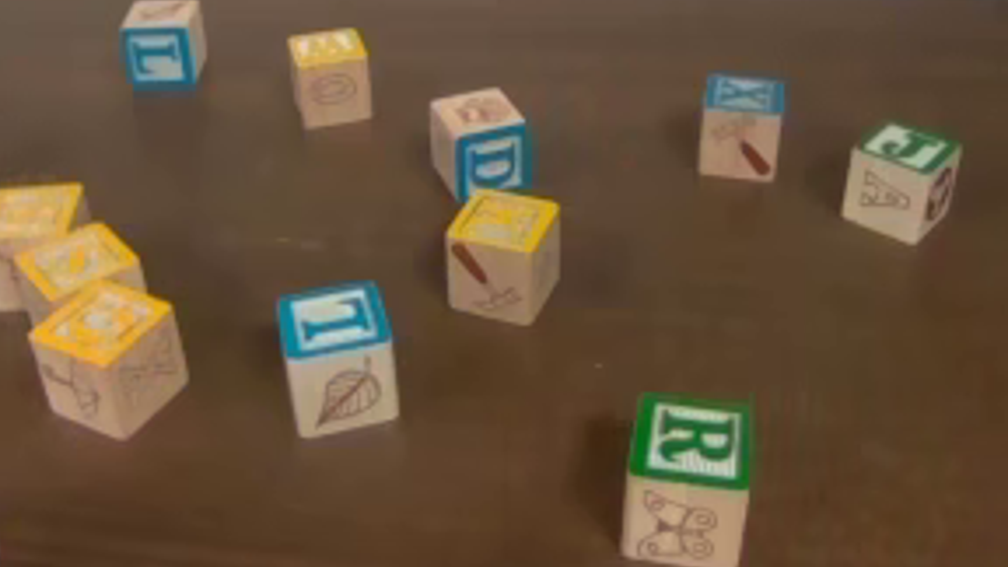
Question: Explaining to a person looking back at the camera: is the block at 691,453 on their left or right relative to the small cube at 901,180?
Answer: right

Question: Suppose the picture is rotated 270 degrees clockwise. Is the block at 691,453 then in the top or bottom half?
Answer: top

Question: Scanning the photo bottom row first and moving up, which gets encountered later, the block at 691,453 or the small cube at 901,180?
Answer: the small cube

